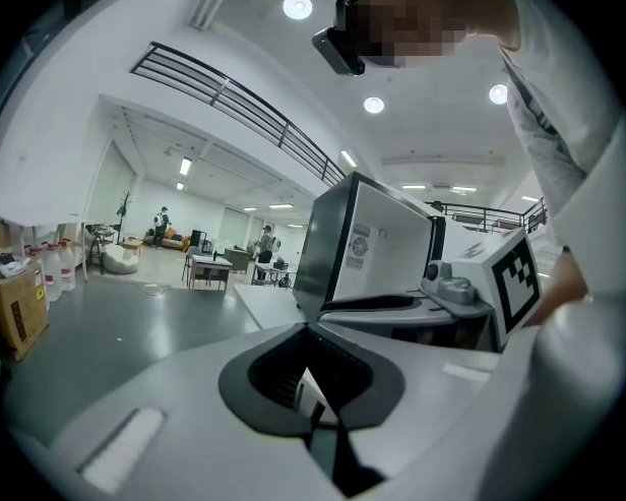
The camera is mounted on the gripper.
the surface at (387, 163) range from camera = 622 centimeters
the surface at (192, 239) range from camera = 580 centimeters
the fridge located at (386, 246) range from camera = 71 centimeters
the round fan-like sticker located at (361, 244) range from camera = 66 centimeters
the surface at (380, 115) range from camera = 388 centimeters
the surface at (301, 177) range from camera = 327 centimeters
